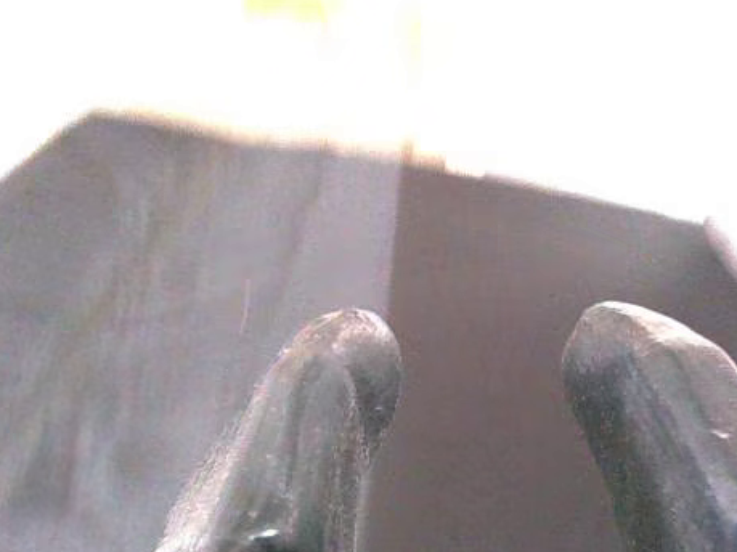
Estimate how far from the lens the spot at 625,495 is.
7.4 cm

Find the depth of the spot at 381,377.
9.0 cm

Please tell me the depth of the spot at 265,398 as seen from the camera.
7.2 cm

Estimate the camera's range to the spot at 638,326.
7.9 cm

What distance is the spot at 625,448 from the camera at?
7.3 cm

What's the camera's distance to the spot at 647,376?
7.0 cm

